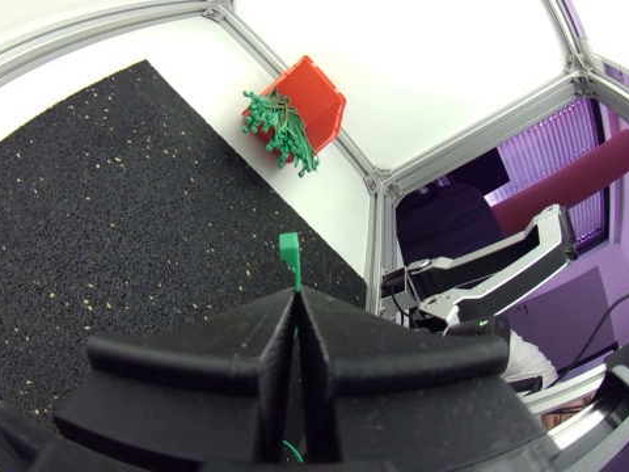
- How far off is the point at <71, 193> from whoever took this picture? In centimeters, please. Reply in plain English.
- The z-distance from the camera to the point at <71, 193> is 22 cm.
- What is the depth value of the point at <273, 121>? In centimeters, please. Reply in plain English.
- The camera is separated from the point at <273, 121> by 39 cm.
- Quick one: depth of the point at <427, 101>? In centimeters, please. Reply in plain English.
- The point at <427, 101> appears at a camera distance of 70 cm.
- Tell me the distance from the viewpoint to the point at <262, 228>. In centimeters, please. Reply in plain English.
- The camera sees the point at <262, 228> at a depth of 43 cm.
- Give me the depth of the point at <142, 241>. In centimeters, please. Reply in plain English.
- Along the camera's viewing axis, the point at <142, 241> is 27 cm out.
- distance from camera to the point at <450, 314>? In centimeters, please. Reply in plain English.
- The point at <450, 314> sits 29 cm from the camera.
